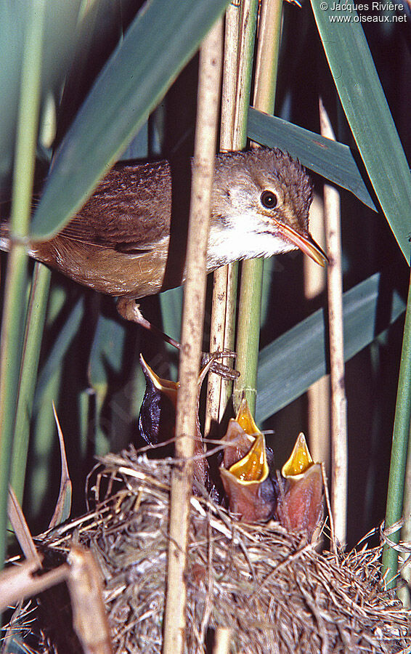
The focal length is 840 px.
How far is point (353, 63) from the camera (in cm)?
20.2
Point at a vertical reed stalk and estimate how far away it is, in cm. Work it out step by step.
Location: (338, 346)
Edges: (319, 102), (341, 542)
Apparent size = √((341 − 319)² + (542 − 102)²) = 441 px
True size ≈ 11.3 cm
Depth = focal length × true size ÷ apparent size = 840 × 11.3 ÷ 441 = 21.5 cm
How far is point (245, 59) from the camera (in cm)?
20.7
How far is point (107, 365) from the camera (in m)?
0.257
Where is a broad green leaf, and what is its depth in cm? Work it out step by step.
Location: (311, 345)
Edges: (257, 396), (393, 287)
Apparent size = √((393 − 257)² + (396 − 287)²) = 174 px
True size ≈ 4.7 cm
Depth = focal length × true size ÷ apparent size = 840 × 4.7 ÷ 174 = 22.7 cm
